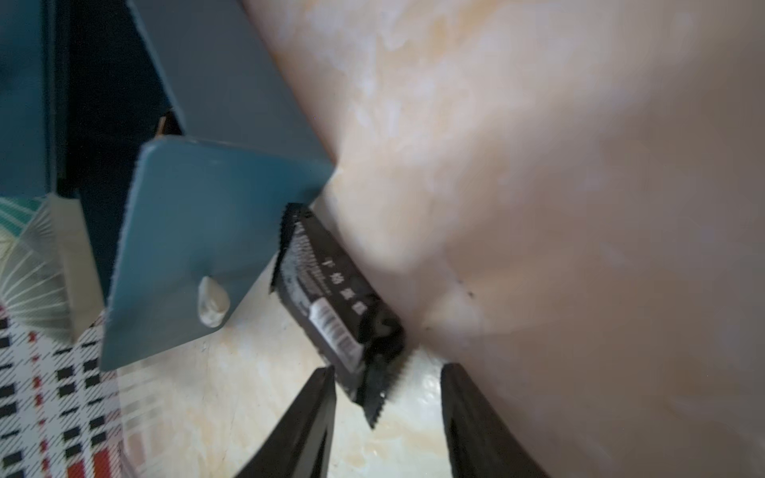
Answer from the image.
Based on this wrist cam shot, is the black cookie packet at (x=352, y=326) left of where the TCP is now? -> Yes.
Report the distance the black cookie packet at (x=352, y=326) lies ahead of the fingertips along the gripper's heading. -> For the fingertips to be even with the black cookie packet at (x=352, y=326), the arm must advance 0.6 in.
